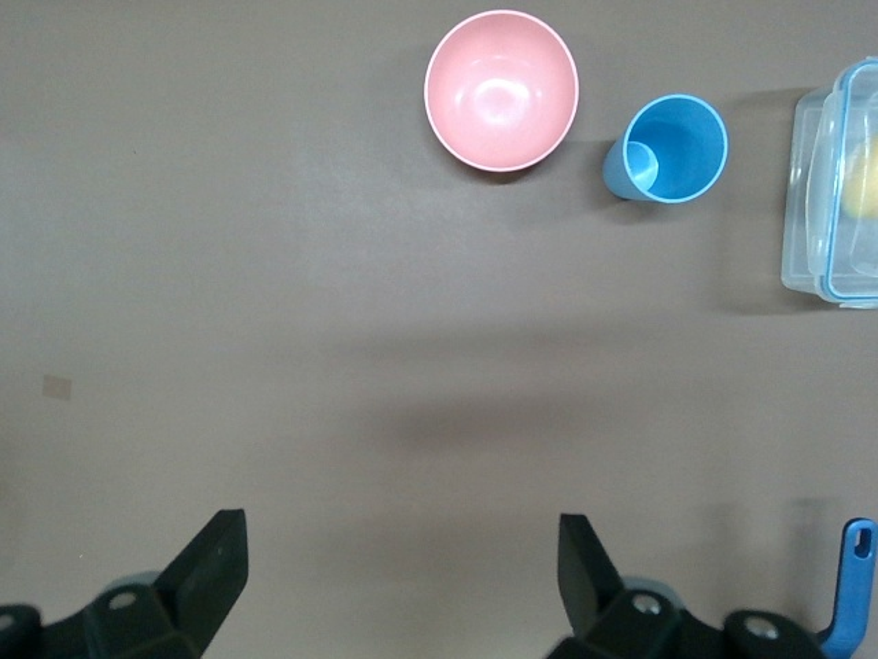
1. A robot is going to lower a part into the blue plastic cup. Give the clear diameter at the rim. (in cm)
7.7cm
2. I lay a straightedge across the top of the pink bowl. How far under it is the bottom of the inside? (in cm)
3.9cm
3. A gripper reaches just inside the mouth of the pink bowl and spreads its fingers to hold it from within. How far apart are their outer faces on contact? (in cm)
12.5cm
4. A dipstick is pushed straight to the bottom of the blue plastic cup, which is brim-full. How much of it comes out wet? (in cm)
9.7cm
